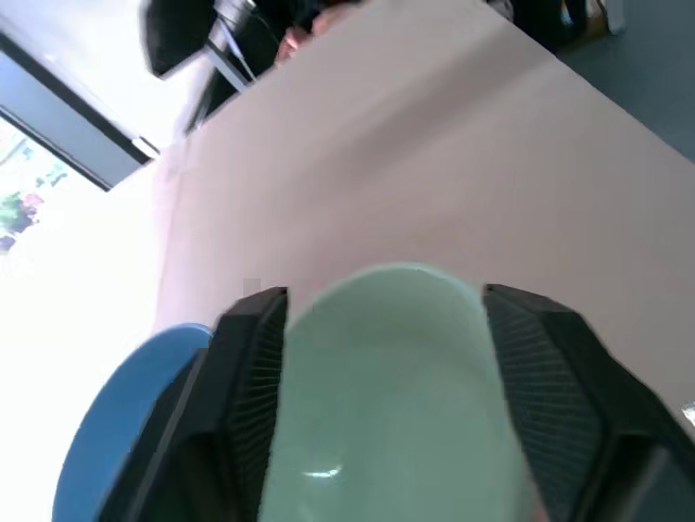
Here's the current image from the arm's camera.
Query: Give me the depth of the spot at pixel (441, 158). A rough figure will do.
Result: 0.30 meters
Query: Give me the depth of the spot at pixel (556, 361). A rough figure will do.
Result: 0.07 meters
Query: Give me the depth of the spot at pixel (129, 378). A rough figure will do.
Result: 0.30 meters
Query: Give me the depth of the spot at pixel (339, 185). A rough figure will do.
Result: 0.35 meters
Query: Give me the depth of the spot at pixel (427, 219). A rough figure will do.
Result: 0.28 meters
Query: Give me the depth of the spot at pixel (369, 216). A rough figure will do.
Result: 0.31 meters
